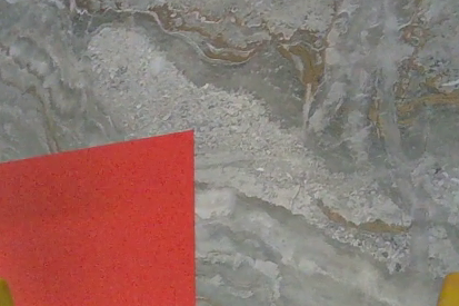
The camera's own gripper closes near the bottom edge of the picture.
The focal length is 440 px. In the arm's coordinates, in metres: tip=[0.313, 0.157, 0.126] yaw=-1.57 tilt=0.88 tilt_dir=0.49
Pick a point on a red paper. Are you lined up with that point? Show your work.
Red paper: pixel (88, 233)
Going straight down, the gripper lands at: (353, 280)
Gap right in the image ~ -0.154 m
Gap up in the image ~ 0.028 m
Image right, in the arm's axes = (cos(yaw), sin(yaw)) = (cos(-1.57), sin(-1.57)) = (0.001, -1.000)
Image up, in the arm's axes = (-sin(yaw), cos(yaw)) = (1.000, 0.001)
Move = gap right * image right + gap up * image up = -0.154 * (0.001, -1.000) + 0.028 * (1.000, 0.001) = (0.028, 0.154) m
New position = tip + move = (0.313, 0.157) + (0.028, 0.154) = (0.341, 0.311) m
Length of the move = sqrt(0.028**2 + 0.154**2) = 0.157 m
Lined up (within 0.02 m)? 0.157 >= 0.02, so no
